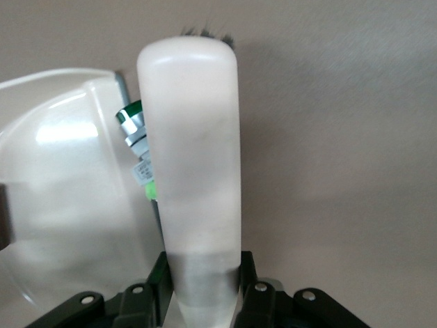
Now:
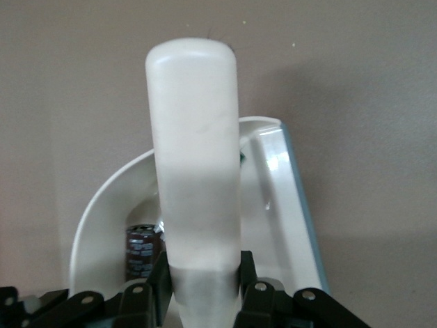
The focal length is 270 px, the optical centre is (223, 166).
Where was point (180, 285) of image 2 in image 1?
moved
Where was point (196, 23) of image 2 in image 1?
out of view
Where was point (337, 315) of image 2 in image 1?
on the gripper
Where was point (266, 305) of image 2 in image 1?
on the gripper
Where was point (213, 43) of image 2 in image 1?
moved
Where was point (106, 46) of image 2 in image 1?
out of view
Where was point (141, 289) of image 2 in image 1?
on the gripper
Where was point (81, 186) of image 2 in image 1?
out of view
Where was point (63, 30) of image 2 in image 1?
out of view
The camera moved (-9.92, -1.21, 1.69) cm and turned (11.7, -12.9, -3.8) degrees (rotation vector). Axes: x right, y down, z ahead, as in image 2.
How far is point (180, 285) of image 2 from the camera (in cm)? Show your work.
Match in image 1: it moved, so can't triangulate
Estimated depth ≈ 13.2 cm
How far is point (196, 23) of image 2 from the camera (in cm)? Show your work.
Match in image 1: out of view, so can't triangulate
Estimated depth ≈ 22.7 cm
